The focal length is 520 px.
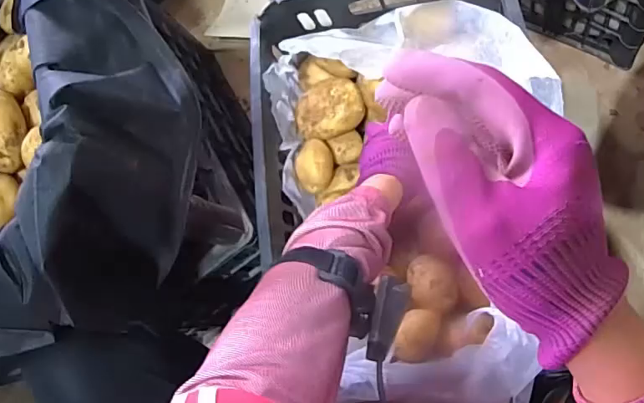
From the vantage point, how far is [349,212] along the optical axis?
17.66 inches

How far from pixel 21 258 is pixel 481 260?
1.087 feet

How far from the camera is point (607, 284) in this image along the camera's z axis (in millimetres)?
180

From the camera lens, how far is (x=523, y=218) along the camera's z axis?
18.2cm

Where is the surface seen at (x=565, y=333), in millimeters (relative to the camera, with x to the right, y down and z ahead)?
(95, 56, 186)

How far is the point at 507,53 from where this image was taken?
0.525 m

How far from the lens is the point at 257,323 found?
33.5 centimetres

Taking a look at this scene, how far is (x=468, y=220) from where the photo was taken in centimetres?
18.9

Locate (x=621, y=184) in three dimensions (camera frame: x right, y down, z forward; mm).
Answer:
(466, -20, 708)

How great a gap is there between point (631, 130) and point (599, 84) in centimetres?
9.7

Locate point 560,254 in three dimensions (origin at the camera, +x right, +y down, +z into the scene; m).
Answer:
(0.089, 0.022, 0.179)

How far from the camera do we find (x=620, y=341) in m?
0.207

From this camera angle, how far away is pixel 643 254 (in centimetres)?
67.8

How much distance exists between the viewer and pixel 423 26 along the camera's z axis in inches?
24.35
